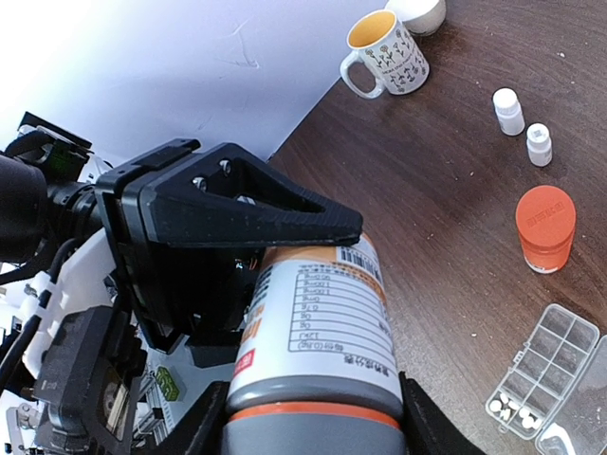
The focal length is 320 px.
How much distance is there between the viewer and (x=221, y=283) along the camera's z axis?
0.557ft

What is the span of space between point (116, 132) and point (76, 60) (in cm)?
17.2

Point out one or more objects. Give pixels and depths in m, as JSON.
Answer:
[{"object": "yellow-lined mug", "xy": [387, 47], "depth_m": 0.393}, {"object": "grey cap", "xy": [313, 427], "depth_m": 0.063}]

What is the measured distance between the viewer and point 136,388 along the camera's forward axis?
10.2 centimetres

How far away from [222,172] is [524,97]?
0.414 meters

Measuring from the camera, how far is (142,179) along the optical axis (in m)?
0.112

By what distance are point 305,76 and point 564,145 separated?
51.7 centimetres

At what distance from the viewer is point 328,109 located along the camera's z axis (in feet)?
1.951

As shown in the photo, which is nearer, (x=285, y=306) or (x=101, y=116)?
(x=285, y=306)

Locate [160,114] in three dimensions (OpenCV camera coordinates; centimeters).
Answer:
(-29.3, -22.0, 56.8)

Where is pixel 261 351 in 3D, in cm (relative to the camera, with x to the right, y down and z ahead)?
(-1.3, 3.5, 8.5)

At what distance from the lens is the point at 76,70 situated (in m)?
0.432

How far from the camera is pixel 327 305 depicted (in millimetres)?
94

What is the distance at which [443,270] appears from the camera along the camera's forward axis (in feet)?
1.158

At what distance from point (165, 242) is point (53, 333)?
54 millimetres

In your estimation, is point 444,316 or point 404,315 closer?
point 444,316

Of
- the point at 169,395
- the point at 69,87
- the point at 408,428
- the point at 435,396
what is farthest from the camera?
the point at 169,395

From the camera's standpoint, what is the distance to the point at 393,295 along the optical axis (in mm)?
385
